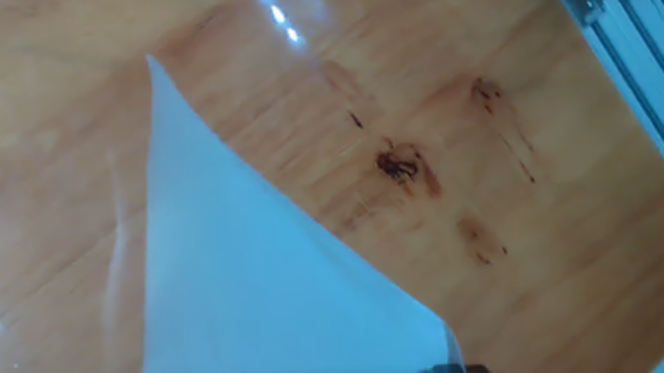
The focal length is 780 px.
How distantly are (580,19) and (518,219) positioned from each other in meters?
0.195

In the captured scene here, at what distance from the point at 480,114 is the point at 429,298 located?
157 mm

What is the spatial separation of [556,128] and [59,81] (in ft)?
1.294

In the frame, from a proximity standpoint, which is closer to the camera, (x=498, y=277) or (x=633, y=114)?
(x=498, y=277)

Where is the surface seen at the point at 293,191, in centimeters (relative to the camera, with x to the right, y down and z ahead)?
(-2.8, 0.4, 55.3)

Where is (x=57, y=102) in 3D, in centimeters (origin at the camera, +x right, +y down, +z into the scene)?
(-17.7, -5.4, 50.2)

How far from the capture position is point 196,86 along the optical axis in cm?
54.0

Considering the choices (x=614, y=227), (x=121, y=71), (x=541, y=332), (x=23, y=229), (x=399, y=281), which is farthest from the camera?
(x=614, y=227)

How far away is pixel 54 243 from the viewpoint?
0.485 m

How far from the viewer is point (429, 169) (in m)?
0.599

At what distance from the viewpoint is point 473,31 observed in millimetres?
640

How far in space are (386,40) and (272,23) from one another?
0.092 m

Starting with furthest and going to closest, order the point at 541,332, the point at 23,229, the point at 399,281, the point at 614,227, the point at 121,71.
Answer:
the point at 614,227
the point at 541,332
the point at 399,281
the point at 121,71
the point at 23,229

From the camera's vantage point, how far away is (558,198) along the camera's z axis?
0.642 metres

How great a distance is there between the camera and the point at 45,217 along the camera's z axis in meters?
0.487

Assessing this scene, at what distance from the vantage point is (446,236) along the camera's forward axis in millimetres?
594

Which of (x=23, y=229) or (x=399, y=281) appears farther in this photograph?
(x=399, y=281)

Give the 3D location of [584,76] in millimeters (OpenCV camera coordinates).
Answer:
(217, -95, 676)

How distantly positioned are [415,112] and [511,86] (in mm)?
96

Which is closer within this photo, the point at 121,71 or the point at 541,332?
the point at 121,71

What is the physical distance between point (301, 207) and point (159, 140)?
4.32 inches

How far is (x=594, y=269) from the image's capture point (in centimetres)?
64.4

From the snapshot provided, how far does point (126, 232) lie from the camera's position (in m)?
0.503
